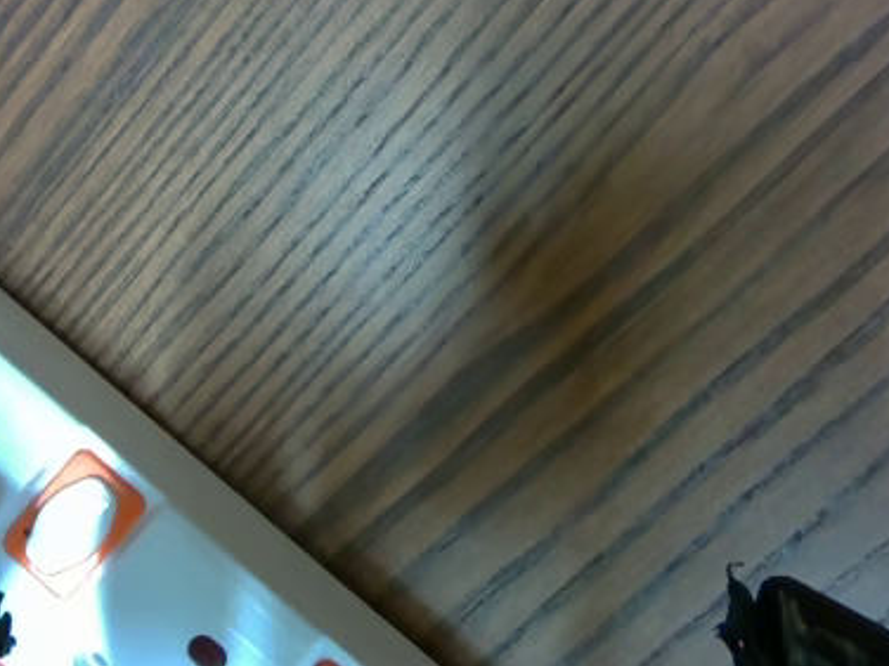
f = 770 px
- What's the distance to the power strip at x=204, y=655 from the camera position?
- About 12.6 cm
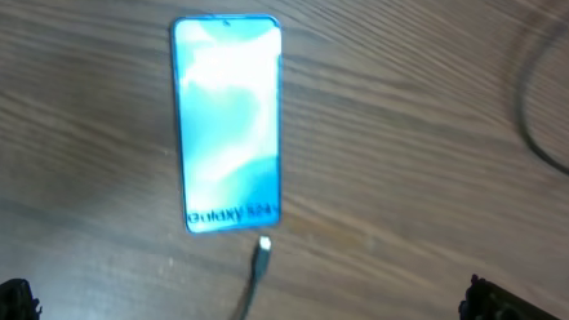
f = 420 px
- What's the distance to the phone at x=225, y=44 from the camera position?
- About 28.9 cm
